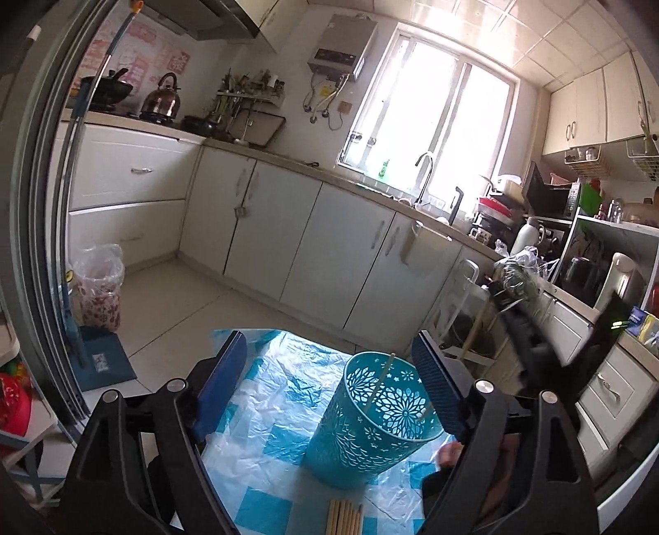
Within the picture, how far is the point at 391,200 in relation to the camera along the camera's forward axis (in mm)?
1149

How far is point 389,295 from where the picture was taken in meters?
1.27

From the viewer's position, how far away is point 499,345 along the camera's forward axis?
101.0cm

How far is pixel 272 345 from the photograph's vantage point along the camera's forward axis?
0.47m

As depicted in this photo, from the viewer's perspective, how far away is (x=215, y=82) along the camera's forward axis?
4.920 feet

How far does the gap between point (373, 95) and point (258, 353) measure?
1.91 meters

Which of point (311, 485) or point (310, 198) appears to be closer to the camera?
point (311, 485)

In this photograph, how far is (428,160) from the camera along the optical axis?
1.63 metres

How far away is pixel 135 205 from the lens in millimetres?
942

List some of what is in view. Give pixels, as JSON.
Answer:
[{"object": "teal cut-out basket", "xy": [375, 420]}, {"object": "white shelf rack", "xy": [466, 296]}, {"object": "bagged bin", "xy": [97, 288]}]

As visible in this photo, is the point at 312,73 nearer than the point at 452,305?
No

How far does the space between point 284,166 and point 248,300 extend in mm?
761

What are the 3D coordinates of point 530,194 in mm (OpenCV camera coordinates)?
(1262, -455, 1160)

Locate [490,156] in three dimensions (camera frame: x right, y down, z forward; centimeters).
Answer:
(127.2, -86.9, 154.4)

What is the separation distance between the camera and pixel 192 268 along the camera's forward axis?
57.04 inches

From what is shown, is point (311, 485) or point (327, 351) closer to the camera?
point (311, 485)

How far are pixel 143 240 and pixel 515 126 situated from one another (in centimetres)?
267.7

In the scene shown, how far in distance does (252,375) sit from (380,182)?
5.255ft
